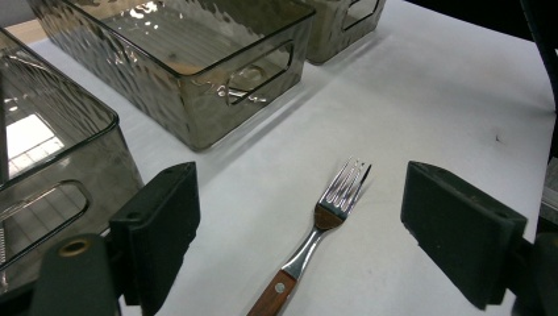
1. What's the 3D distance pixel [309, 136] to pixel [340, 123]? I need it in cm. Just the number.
3.7
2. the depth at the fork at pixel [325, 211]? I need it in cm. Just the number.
21.2
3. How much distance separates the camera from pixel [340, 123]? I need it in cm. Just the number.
27.9
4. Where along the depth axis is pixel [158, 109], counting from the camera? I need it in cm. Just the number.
23.4
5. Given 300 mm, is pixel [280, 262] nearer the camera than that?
yes
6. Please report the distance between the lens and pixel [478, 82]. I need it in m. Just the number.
0.348
